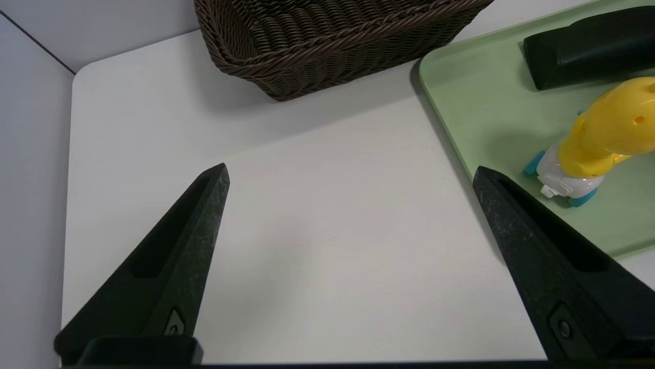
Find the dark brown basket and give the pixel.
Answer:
(332, 57)

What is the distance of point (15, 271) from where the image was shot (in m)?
0.306

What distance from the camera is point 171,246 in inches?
3.37

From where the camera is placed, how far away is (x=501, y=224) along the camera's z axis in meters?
0.103

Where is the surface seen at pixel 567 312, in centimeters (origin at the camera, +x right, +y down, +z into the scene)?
(5.5, 2.9, 7.4)

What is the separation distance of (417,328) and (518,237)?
8.64 inches

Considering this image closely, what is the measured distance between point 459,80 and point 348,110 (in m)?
0.131

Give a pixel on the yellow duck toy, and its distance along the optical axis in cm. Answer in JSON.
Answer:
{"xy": [604, 133], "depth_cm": 23.4}

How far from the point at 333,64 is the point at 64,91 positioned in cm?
37.0

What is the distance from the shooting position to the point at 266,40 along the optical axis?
0.417 meters

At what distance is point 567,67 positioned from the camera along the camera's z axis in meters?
0.327

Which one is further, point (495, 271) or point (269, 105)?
point (269, 105)

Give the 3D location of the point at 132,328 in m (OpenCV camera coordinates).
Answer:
(-0.038, 0.028, 0.064)

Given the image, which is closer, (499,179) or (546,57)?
(499,179)

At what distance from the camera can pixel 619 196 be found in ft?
0.995

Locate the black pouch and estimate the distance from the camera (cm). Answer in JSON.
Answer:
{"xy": [589, 45], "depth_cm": 32.6}

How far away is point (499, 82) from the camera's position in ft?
1.204

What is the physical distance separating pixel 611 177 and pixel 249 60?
1.170 feet

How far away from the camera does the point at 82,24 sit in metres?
0.411

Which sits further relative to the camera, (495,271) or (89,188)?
(89,188)
